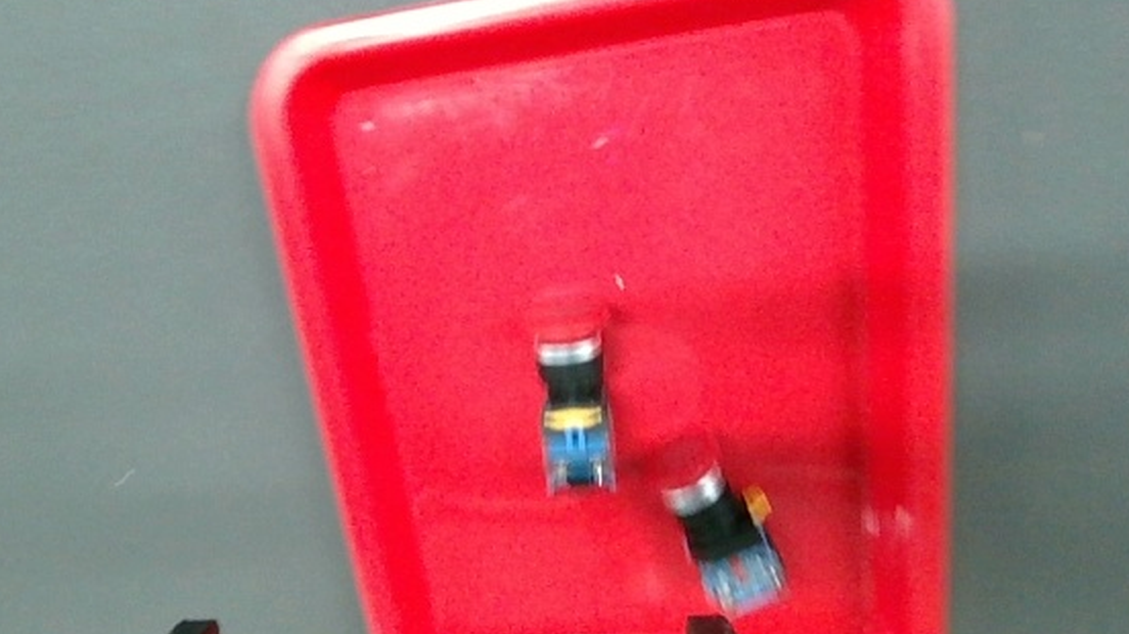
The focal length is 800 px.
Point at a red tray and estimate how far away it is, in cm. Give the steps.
Pixel: (698, 142)
Edges: (305, 345), (947, 317)
Size in pixels = √((947 - 305)² + (345 - 317)²) = 643 px
Real size ≈ 26.6 cm
Distance = focal length × real size / size in pixels = 800 × 26.6 / 643 = 33.1 cm
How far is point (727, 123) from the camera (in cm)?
32.2
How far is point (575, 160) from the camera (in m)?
0.34
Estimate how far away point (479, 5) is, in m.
0.31
